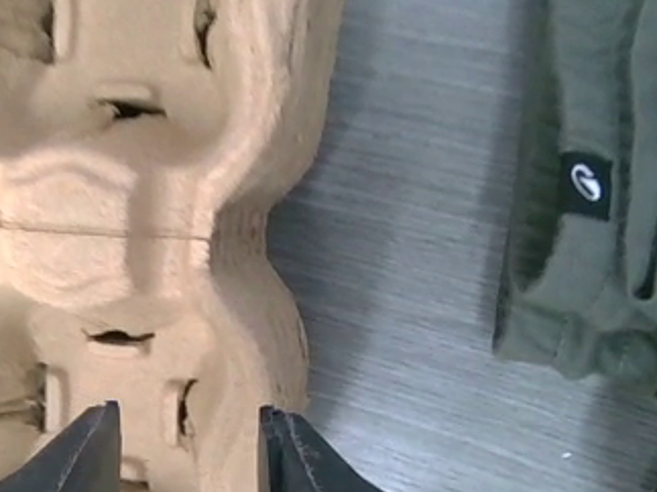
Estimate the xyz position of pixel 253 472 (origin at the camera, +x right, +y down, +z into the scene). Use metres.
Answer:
(-0.017, 0.053, 0.181)

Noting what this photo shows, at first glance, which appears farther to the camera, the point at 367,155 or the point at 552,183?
the point at 367,155

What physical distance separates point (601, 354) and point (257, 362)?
0.12 meters

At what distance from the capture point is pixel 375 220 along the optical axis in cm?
28.1

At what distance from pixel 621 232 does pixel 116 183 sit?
5.02 inches

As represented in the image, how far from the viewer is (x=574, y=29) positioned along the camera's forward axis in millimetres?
237

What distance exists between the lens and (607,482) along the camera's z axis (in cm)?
27.2

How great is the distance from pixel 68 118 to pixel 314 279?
10.8 centimetres

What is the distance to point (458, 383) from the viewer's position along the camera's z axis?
27.8 cm

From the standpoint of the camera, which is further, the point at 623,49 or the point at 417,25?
the point at 417,25

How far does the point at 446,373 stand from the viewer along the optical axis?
0.28 meters

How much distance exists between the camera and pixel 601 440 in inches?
10.70

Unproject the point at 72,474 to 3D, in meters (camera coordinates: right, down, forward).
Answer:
(-0.034, 0.030, 0.099)

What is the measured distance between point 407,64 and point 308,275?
0.08m

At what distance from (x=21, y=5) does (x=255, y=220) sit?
8.2 centimetres

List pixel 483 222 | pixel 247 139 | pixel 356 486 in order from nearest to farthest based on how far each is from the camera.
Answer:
1. pixel 356 486
2. pixel 247 139
3. pixel 483 222

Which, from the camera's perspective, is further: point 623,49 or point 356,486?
point 623,49

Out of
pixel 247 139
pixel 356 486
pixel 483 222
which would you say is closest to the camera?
pixel 356 486

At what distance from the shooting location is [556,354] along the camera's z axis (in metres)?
0.25

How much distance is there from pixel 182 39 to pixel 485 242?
0.13 meters

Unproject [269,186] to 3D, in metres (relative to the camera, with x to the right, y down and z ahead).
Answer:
(-0.015, -0.015, 0.206)

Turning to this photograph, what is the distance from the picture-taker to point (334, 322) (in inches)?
11.15

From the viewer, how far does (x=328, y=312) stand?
0.28 meters
